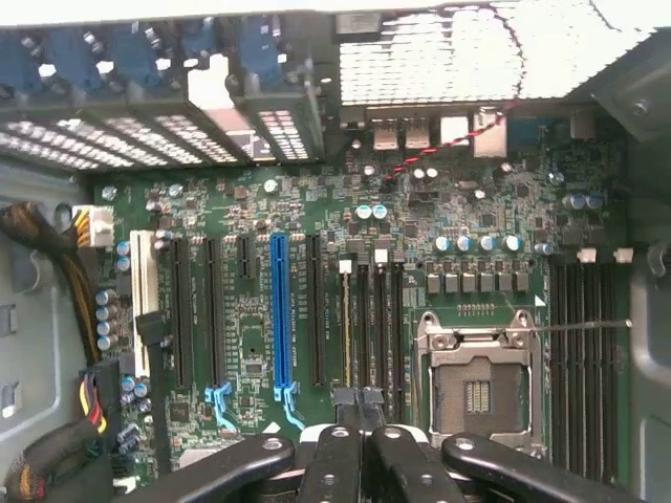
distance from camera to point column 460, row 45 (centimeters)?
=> around 15.1 cm
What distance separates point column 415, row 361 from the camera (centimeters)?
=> around 24.3 cm
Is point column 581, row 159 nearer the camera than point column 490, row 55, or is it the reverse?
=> point column 490, row 55
